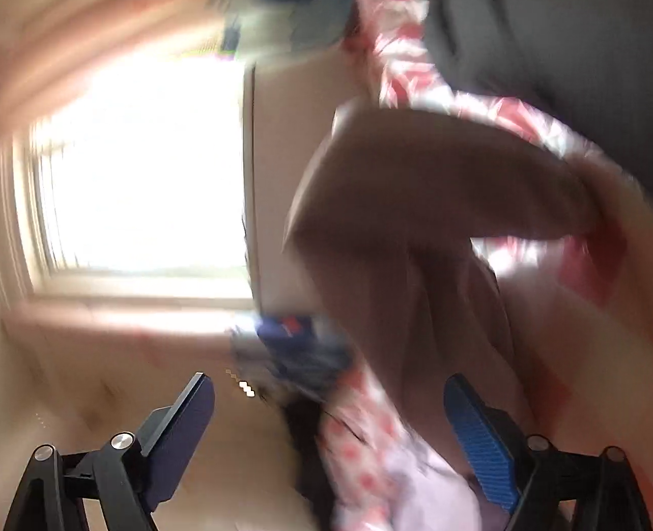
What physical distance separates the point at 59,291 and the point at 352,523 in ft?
5.634

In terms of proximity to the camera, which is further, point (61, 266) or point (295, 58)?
point (61, 266)

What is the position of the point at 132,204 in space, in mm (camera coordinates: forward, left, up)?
(1230, 892, 302)

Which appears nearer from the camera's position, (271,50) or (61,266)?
(271,50)

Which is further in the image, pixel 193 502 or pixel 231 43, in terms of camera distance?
pixel 193 502

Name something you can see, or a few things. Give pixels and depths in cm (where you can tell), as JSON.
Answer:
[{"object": "checked cover", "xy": [405, 62], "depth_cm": 46.9}, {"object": "bright window", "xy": [140, 174]}]

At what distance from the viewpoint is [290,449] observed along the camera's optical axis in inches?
52.53

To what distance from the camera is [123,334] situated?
3.506ft

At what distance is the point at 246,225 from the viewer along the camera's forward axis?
42.04 inches

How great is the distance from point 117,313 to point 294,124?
1.082 meters

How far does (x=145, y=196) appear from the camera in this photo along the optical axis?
1214 millimetres

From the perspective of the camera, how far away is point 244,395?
1.341 metres

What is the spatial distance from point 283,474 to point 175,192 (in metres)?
1.349

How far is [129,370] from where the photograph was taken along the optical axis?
1.322m

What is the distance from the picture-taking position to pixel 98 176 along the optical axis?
115.9 cm

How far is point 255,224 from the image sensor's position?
3.490ft

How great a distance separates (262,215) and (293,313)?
38.1 centimetres

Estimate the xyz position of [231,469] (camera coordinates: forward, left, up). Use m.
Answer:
(1.212, 0.458, -0.963)
